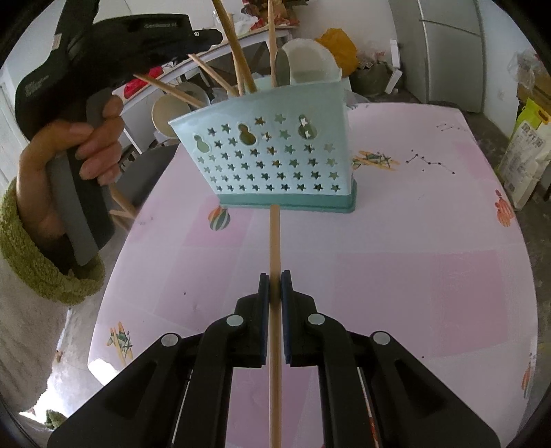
proximity winner the point at 144,308 vs the point at 191,62 - The point at 144,308
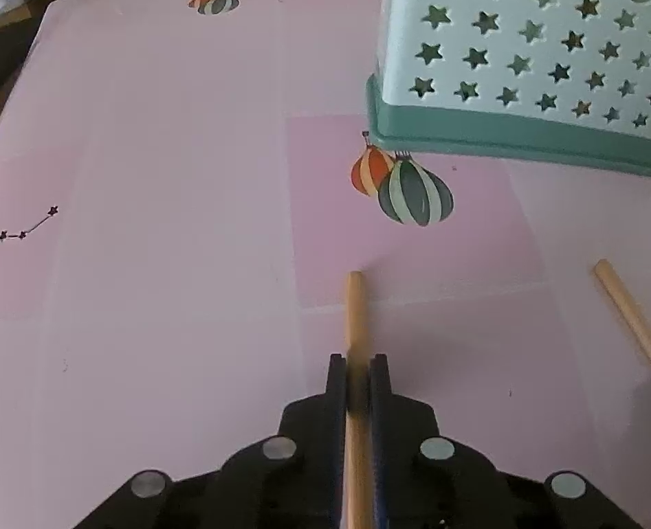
proximity winner the point at 285,390 vs the point at 473,191 - The point at 285,390
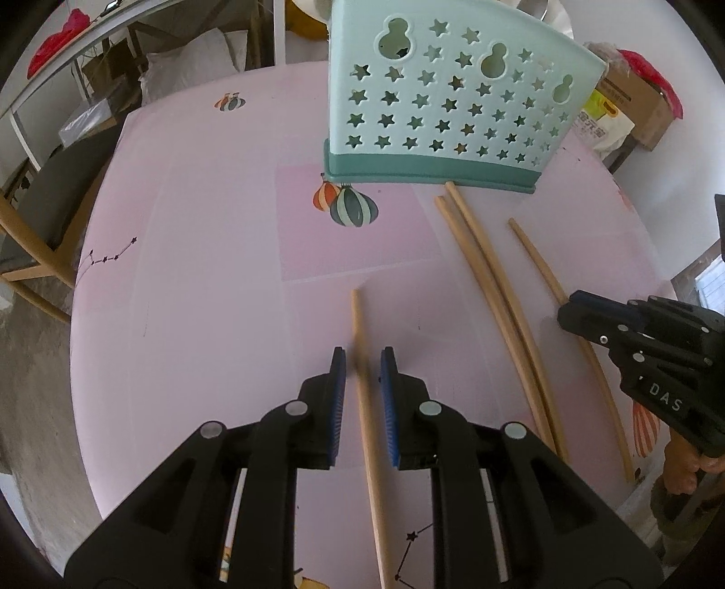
proximity winner the point at 524,322 vs the point at 356,468 - The point at 356,468
